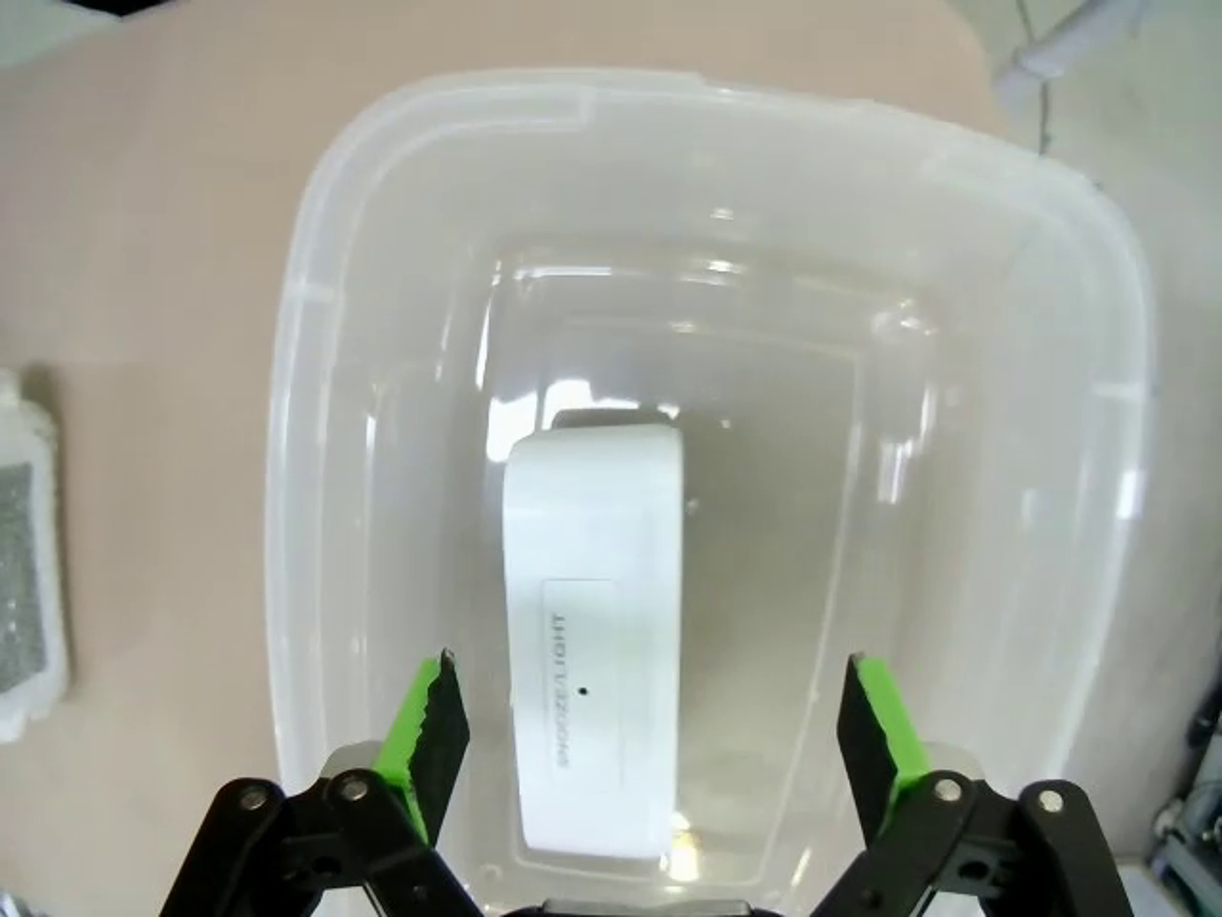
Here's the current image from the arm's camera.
Prompt: Find the true width of the bare clock.
Response: 0.046m.

Prompt: Straight-line distance, the bare clock at [594, 633] to the tub at [335, 308]?
Response: 0.106m.

Prompt: Tell me the distance from the viewpoint to the tub.
Response: 0.150m.

